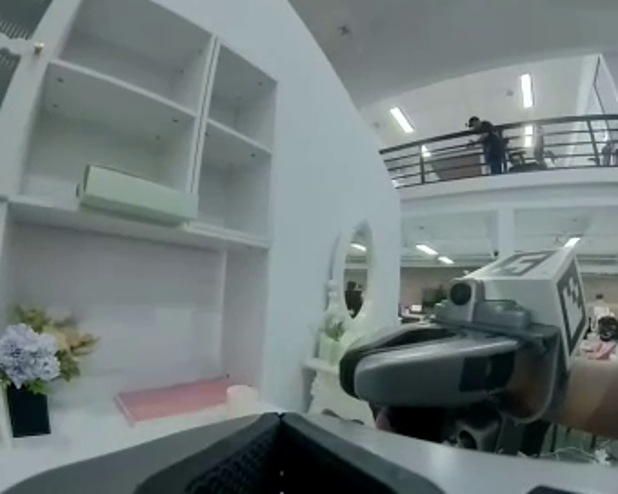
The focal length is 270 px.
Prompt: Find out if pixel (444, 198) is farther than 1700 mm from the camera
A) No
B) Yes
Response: B

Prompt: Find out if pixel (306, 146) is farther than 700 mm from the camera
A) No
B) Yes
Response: B

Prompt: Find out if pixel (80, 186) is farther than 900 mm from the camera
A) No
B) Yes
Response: A

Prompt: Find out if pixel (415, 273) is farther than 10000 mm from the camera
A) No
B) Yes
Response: A

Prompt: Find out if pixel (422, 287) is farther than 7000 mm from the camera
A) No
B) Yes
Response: A

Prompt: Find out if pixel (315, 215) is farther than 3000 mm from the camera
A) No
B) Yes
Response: A

